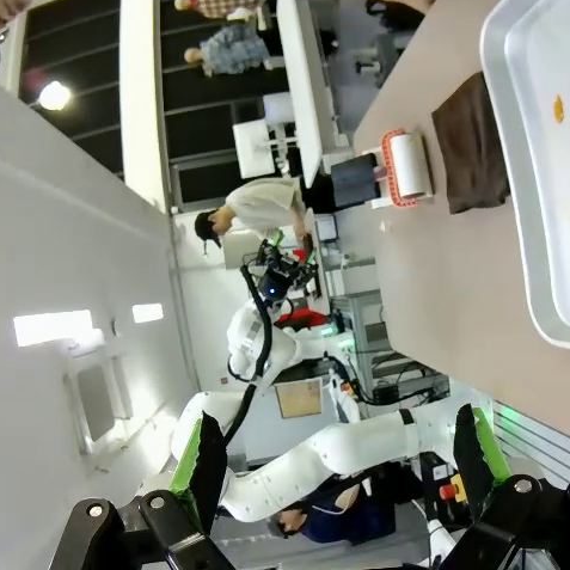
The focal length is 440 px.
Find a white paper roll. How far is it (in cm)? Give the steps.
Position in the image: (408, 151)
Edge pixels: (395, 168), (426, 162)
Apparent span = sqrt((426 - 395)^2 + (168 - 162)^2) = 32 px
True span: about 5.3 cm
Distance = focal length * true span / apparent span = 440 * 5.3 / 32 = 72.9 cm
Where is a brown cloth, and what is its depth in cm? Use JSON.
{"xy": [463, 121], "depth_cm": 54.3}
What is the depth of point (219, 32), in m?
4.33
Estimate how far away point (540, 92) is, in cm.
37.4
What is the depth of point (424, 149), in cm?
71.2
